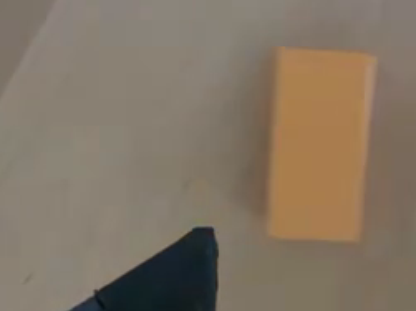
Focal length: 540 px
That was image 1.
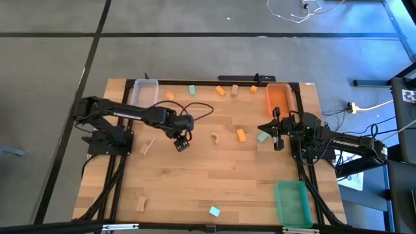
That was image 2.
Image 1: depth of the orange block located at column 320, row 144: 17 centimetres
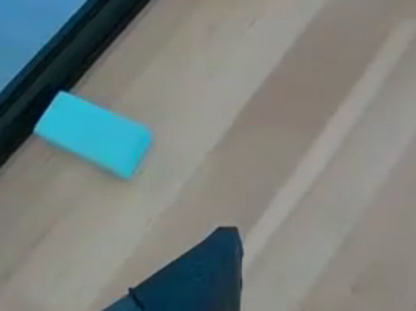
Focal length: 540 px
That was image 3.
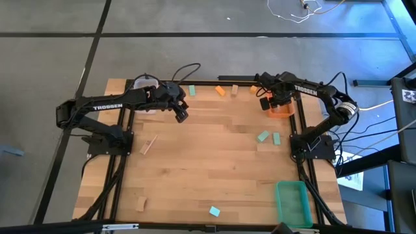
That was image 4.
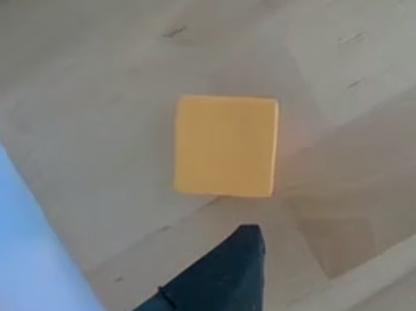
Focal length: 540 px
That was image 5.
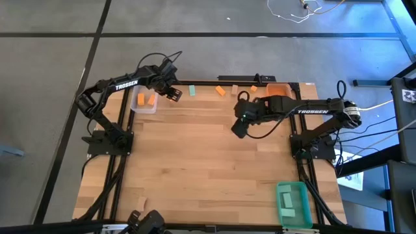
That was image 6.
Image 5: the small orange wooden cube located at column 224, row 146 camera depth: 16 centimetres
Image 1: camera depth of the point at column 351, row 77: 17 centimetres
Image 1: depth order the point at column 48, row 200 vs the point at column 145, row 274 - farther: the point at column 48, row 200
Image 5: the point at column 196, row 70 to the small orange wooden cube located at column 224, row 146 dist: 4 centimetres
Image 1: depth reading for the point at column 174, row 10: 18 centimetres
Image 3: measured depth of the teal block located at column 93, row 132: 32 centimetres
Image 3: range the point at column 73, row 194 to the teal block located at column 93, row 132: 4 centimetres
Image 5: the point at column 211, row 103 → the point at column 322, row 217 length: 6 centimetres
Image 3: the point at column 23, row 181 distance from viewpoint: 33 centimetres
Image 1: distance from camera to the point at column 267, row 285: 19 centimetres
